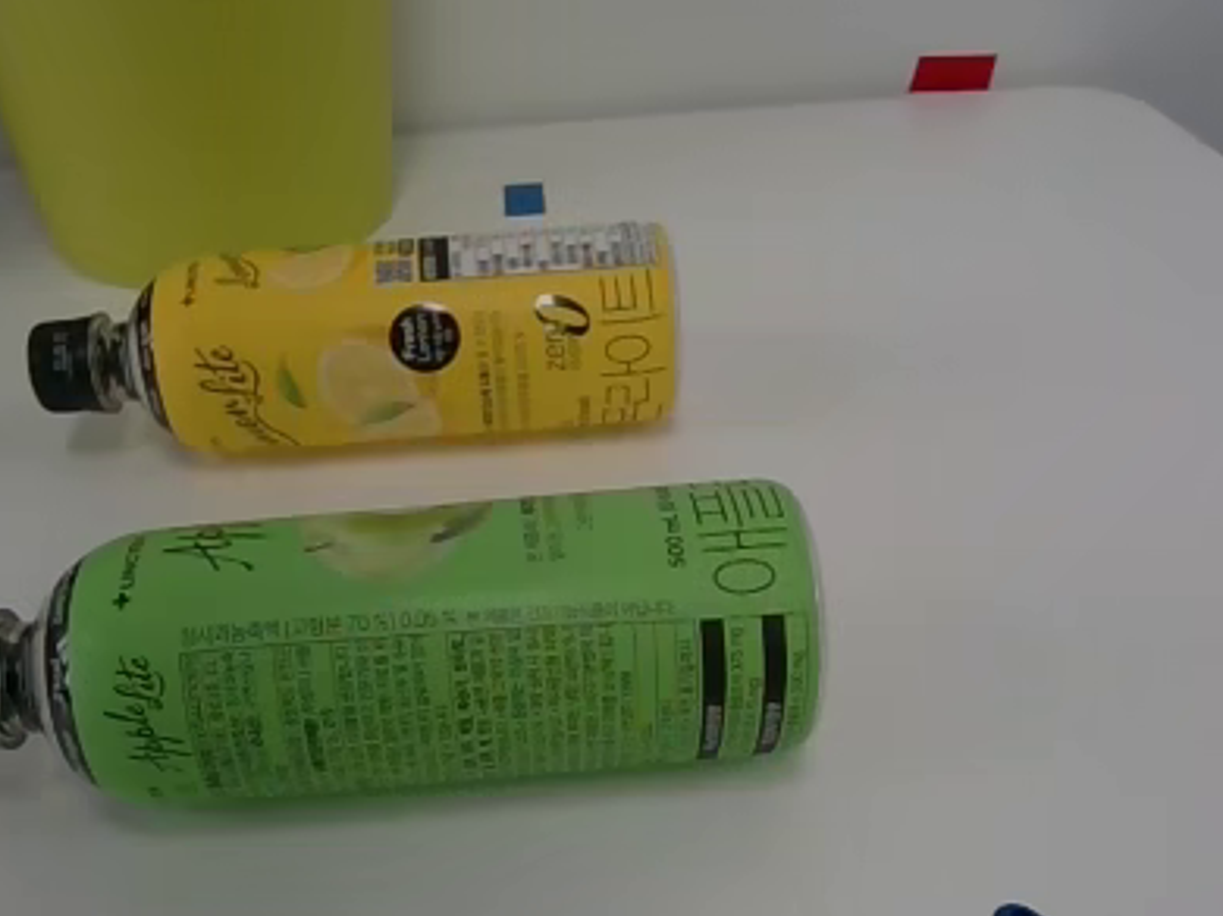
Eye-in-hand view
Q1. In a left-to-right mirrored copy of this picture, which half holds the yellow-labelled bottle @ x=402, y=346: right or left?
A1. right

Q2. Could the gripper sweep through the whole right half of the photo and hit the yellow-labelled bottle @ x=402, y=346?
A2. no

